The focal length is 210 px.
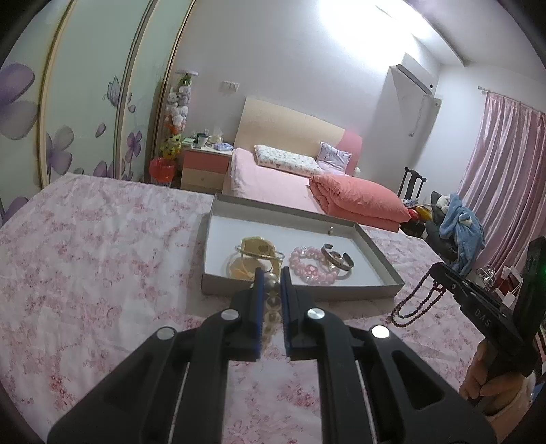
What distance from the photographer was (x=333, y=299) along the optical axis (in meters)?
0.275

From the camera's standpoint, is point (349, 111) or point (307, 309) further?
point (349, 111)

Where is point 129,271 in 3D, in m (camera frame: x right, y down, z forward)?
(-0.177, 0.060, 0.212)

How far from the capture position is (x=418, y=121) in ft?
7.624

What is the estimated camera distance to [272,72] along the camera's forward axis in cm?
178.7

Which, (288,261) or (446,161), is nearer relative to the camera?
(288,261)

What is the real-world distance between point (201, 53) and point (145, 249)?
7.362 ft

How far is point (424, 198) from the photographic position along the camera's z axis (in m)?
2.402

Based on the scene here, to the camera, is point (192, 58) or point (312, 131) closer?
point (192, 58)

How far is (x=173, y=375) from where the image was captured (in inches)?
1.91

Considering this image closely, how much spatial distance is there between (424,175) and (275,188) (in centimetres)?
245.7

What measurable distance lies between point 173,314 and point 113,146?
148.9 cm

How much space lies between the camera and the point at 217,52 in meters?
1.557

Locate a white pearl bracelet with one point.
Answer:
(271, 301)

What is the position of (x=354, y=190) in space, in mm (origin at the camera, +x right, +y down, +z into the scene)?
(544, -214, 1309)

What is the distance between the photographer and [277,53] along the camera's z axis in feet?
5.494

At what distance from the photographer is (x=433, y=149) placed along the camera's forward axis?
2.274 metres

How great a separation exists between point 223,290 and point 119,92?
1485mm
